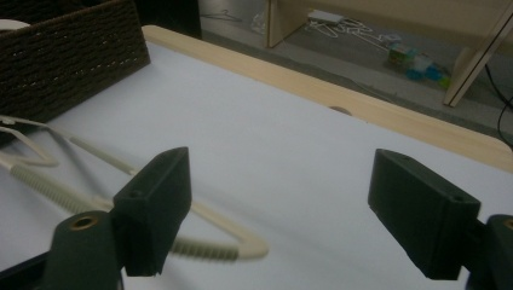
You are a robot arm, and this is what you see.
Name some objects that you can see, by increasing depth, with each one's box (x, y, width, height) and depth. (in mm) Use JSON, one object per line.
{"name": "white plastic hanger", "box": [0, 115, 269, 146], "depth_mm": 264}
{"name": "brown wicker basket", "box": [0, 0, 150, 122], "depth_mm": 376}

